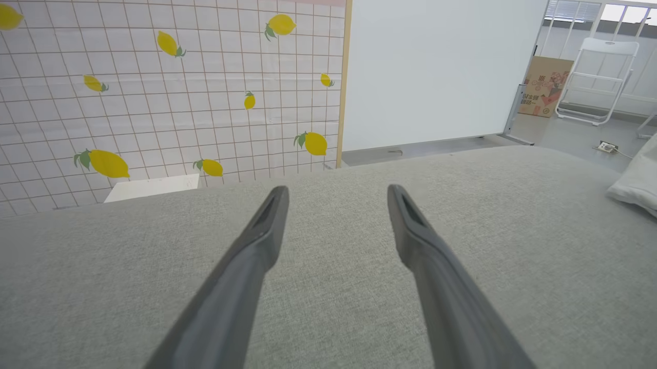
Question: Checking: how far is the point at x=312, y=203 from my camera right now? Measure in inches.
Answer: 10.9 in from the camera.

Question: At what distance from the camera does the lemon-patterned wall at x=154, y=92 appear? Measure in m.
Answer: Maybe 0.638 m.

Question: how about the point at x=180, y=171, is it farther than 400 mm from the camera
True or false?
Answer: True

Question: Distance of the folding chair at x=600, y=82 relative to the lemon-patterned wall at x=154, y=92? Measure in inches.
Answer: roughly 154.3 in

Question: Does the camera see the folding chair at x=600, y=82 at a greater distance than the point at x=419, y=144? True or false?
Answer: True

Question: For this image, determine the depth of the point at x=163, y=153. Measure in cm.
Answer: Around 71.3 cm.

